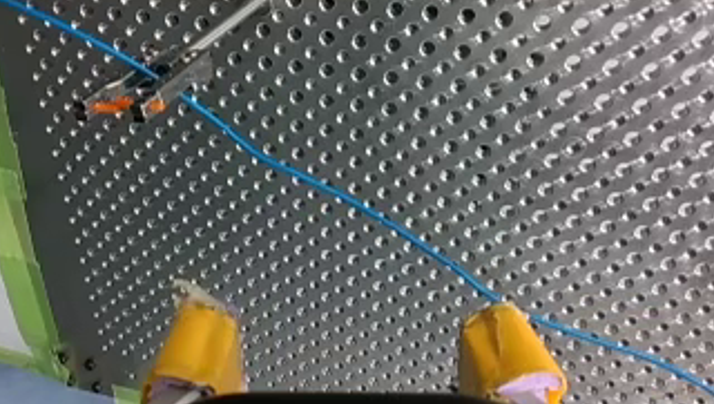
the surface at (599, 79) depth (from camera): 37.5 centimetres
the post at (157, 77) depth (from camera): 29.6 centimetres
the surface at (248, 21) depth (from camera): 40.8 centimetres
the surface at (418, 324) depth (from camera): 50.2 centimetres
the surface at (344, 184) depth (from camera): 45.1 centimetres
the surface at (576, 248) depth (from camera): 43.2 centimetres
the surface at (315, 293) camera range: 50.9 centimetres
